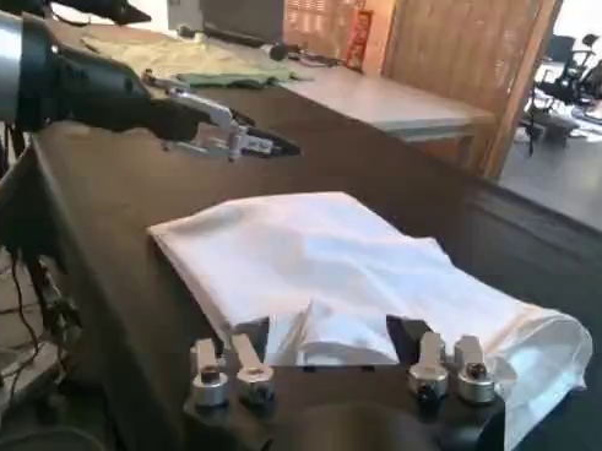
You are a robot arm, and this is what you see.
Operator: nearer the camera? the point at (582, 316) or the point at (151, 398)
Robot: the point at (151, 398)
Operator: Who is nearer to the camera, the point at (365, 304) or the point at (587, 21)?
Robot: the point at (365, 304)
Operator: how far is the point at (365, 304) from the point at (64, 162) in real life
A rough figure will do.
Robot: 39 cm
